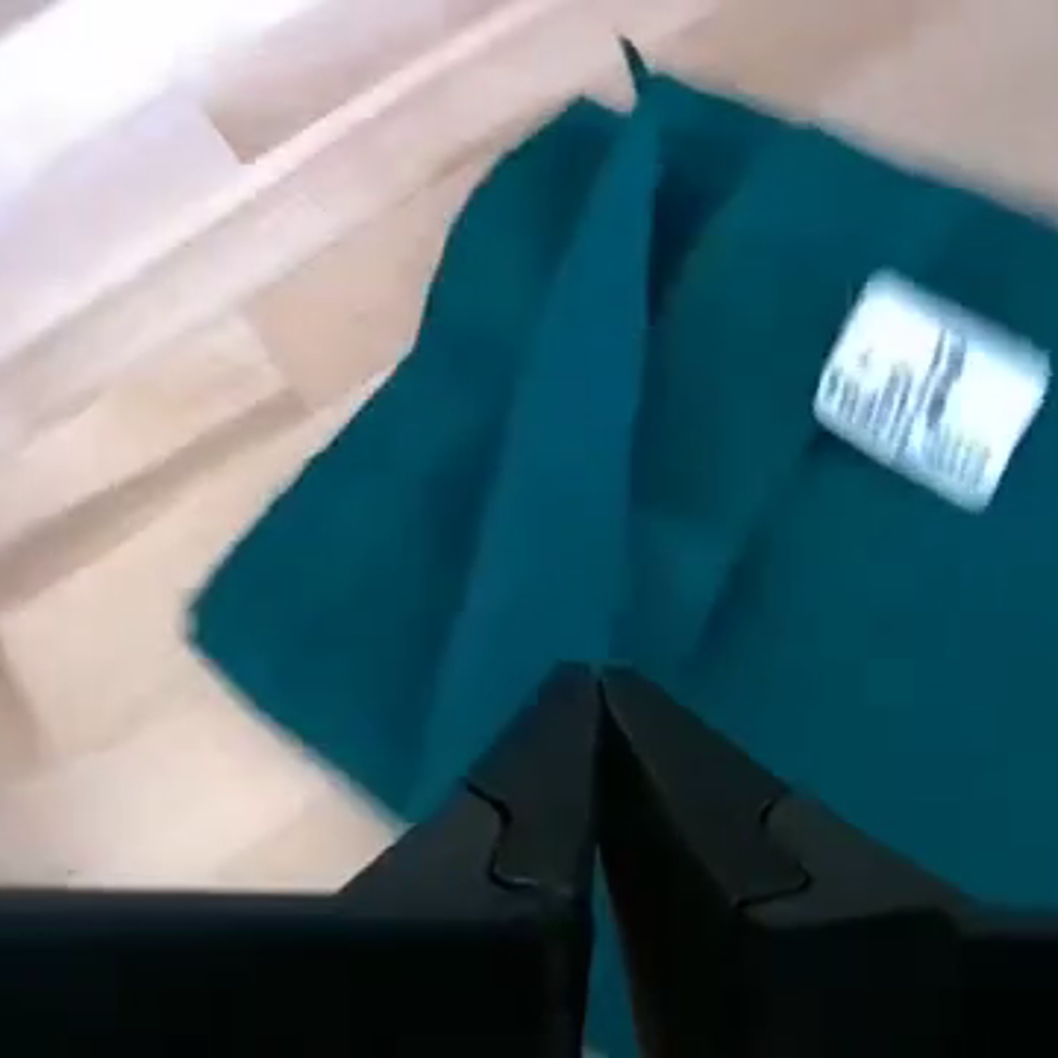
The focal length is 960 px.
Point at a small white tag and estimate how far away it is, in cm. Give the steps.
Pixel: (933, 386)
Opposite edges: (836, 341), (1018, 437)
Span in pixels = sqrt((1018 - 836)**2 + (437 - 341)**2) = 206 px
True span ~ 5.0 cm
Depth = focal length * true span / span in pixels = 960 * 5.0 / 206 = 23.3 cm
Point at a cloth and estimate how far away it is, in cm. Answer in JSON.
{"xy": [1003, 671], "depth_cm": 22.3}
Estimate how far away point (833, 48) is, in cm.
29.1
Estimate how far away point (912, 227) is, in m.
0.263
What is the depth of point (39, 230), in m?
0.313
